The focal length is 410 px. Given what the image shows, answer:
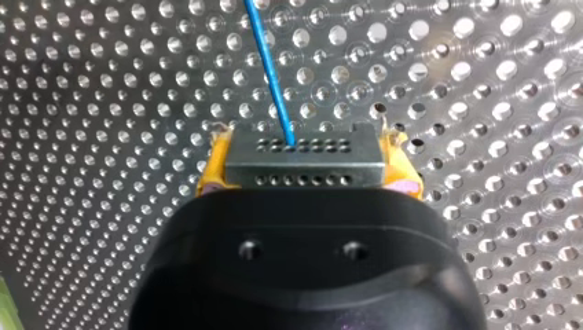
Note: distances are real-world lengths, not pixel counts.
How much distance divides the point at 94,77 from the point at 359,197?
250mm

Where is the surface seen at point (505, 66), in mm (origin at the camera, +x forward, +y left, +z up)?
(194, -101, 48)

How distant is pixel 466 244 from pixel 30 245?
1.272 ft

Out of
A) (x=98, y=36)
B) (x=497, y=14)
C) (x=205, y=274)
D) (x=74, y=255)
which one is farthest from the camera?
(x=74, y=255)

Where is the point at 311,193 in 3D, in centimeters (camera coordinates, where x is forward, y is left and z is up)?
(9.4, -0.5, -0.5)

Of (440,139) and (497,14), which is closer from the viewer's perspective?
(497,14)

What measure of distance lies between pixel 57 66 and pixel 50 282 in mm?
241

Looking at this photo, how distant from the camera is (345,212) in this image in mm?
87

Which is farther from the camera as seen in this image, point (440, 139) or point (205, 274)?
point (440, 139)

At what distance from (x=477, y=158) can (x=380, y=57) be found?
7.4 cm

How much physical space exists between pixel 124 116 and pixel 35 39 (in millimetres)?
81

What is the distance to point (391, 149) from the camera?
134 millimetres

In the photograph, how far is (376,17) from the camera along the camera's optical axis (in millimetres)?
204

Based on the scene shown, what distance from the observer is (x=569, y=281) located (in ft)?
0.755

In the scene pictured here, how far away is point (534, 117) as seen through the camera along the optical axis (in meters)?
0.199

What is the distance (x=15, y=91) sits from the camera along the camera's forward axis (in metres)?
0.312

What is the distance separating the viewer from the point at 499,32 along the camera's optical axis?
18.9 cm

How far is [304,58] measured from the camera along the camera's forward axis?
0.738ft

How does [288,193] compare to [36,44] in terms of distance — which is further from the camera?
[36,44]

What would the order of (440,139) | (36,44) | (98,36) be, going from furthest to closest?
1. (36,44)
2. (98,36)
3. (440,139)

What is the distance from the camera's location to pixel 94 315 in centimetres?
41.6

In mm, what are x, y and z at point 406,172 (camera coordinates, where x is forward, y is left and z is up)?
(125, -35, -1)

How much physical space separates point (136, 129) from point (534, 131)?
0.242 m
